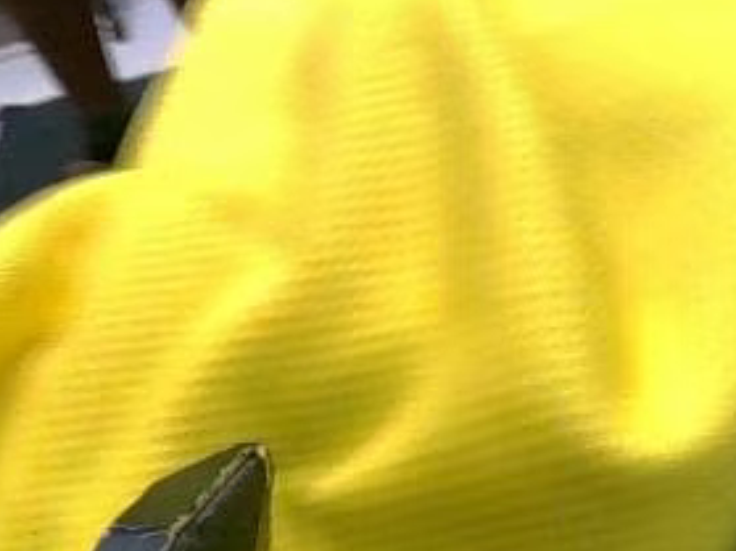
**In this picture, how far from the camera is the spot at pixel (288, 296) in metres?**
0.116 m.

**In this picture, how far from the camera is the spot at pixel (230, 162) in metres?**
0.131 m.

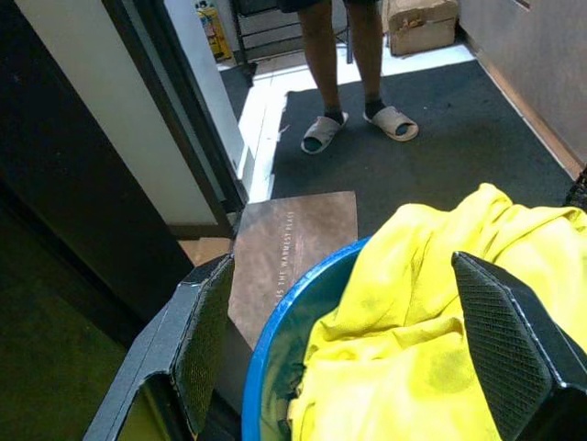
**In this picture, how far from the camera is the spot at pixel (230, 238) in metres?**
1.158 m.

**In this picture, how far from the camera is the spot at pixel (486, 314) in metres?**
0.092 m.

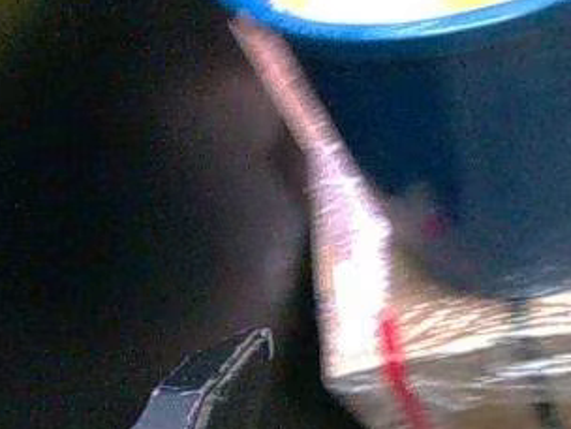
**In this picture, how far from the camera is the spot at pixel (310, 315) in metres?**
0.679 m.

**In this picture, how far from the camera is the spot at pixel (453, 428) in metres?**
0.673 m.

